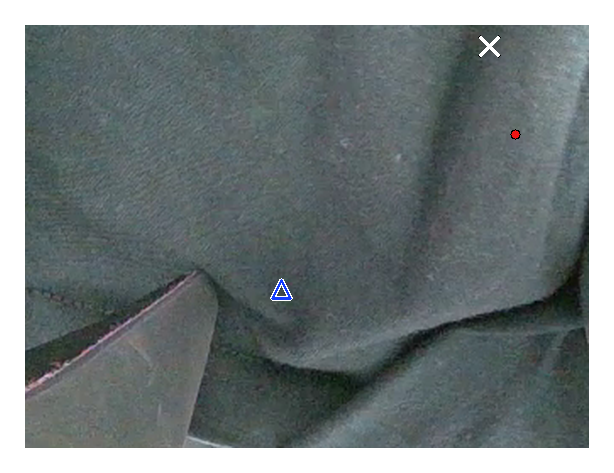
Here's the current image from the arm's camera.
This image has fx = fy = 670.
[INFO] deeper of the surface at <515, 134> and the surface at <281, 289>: surface at <281, 289>
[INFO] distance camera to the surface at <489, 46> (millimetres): 110
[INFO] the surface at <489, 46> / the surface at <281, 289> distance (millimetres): 67
